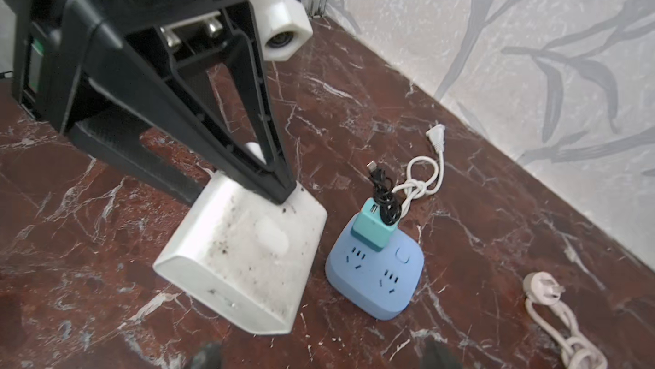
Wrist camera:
(1) If the white plug and the blue socket block seen at [381, 276] swapped places, would the white plug end up closer to the camera than it is now?
Solution: No.
(2) With the camera looking straight north, which compass direction, west or east, leads from the blue socket block seen at [381, 276] toward the white plug?
Solution: West.
(3) If pixel size alone were used to judge real size, would that method overestimate or underestimate the blue socket block seen at [381, 276] relative to the white plug?
Solution: Underestimate.
